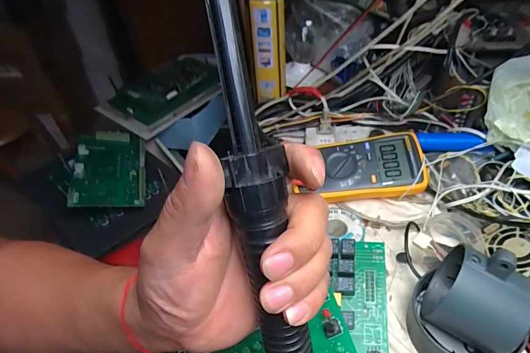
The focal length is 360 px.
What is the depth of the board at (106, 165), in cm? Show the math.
Opposite edges: (69, 181), (145, 181)
Physical size ≈ 14.4 cm
Size in the image = 145 - 69 = 76 px
Distance = focal length · physical size / size in the image = 360 · 14.4 / 76 = 68.2 cm
